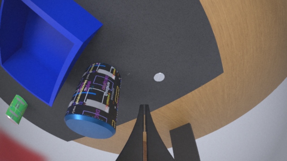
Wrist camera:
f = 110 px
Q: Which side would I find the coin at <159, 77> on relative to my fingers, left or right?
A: right
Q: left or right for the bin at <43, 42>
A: left
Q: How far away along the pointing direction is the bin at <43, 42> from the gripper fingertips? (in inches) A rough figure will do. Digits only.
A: 3
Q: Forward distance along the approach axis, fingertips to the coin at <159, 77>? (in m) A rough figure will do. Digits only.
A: 0.09
